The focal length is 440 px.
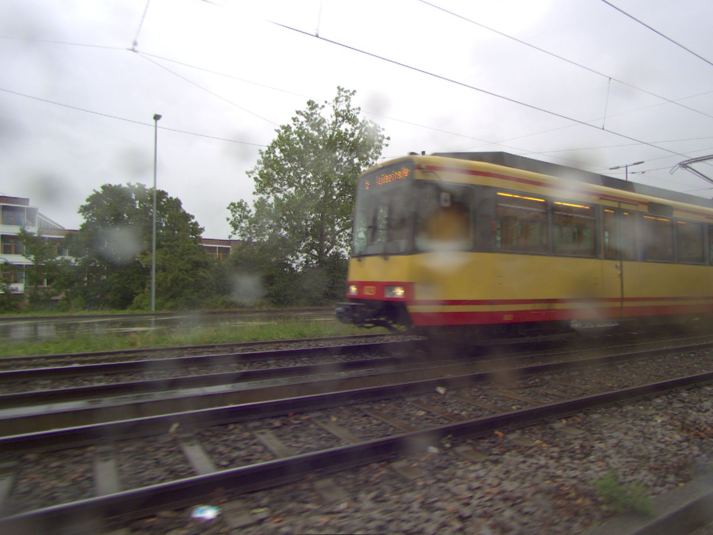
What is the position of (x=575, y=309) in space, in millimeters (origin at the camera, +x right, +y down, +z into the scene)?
(4643, 854, 9452)

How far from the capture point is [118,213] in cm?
3330

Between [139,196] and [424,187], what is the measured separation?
31.6m

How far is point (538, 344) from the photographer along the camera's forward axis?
29.5 feet

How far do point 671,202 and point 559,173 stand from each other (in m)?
4.62

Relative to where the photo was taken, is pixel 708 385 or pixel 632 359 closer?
pixel 708 385

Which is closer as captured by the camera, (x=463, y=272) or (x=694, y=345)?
(x=463, y=272)

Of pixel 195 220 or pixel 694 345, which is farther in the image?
pixel 195 220

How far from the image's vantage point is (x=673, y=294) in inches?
460

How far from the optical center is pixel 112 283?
30999 millimetres

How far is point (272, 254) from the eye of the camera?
3452 cm

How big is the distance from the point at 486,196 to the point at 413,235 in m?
2.29

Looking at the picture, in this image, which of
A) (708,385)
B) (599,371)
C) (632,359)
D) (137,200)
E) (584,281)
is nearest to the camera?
(708,385)

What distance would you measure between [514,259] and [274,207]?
1984 centimetres

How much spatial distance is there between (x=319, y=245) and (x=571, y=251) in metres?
21.9

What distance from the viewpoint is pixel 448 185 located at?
7.93m

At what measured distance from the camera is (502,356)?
7.63 m

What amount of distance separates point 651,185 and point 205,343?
1156 centimetres

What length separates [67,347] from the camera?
25.1 ft

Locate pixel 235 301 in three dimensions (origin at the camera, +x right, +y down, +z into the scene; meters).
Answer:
(-7.08, 1.87, 25.26)

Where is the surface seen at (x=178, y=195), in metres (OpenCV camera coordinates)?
(-15.24, -5.91, 36.93)

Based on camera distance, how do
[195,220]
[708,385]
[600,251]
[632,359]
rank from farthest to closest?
[195,220], [600,251], [632,359], [708,385]

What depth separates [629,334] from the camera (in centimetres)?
1128
